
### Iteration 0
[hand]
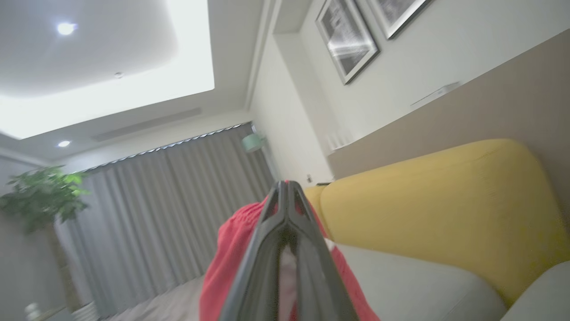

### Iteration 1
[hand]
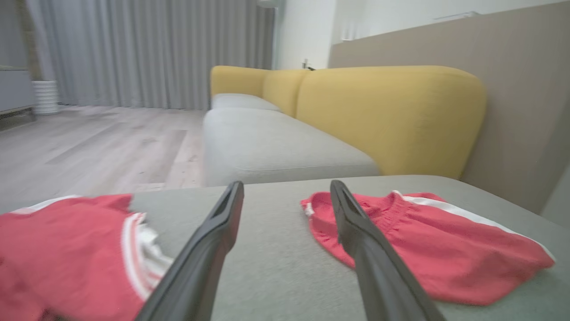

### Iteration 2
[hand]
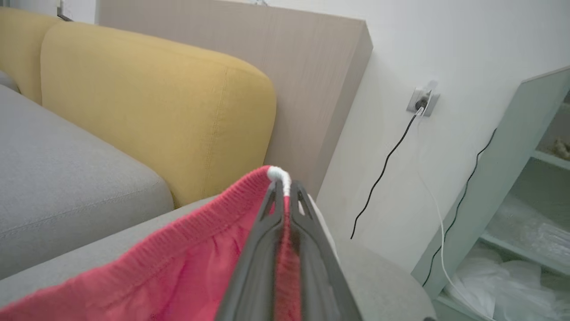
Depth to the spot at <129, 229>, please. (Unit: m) 0.35 m
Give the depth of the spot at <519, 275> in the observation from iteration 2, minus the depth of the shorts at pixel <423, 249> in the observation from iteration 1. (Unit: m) 0.42 m
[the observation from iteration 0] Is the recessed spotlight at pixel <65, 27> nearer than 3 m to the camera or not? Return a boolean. true
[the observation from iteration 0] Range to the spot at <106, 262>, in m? 2.91 m
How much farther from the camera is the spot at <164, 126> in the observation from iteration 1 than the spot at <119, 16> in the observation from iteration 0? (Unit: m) 0.62 m
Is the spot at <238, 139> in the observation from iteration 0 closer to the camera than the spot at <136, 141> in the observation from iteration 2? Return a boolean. false
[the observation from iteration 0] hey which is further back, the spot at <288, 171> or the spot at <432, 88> the spot at <288, 171>
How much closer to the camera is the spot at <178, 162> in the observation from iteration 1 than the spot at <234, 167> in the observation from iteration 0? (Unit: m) 2.21 m
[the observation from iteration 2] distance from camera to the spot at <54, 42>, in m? 0.86 m
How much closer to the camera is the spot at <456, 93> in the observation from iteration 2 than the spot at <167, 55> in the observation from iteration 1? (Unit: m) 2.26 m
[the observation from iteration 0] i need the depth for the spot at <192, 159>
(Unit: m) 3.48 m
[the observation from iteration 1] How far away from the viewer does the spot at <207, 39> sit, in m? 3.10 m
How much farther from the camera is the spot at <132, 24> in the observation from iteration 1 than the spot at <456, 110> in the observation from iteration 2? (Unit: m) 2.01 m
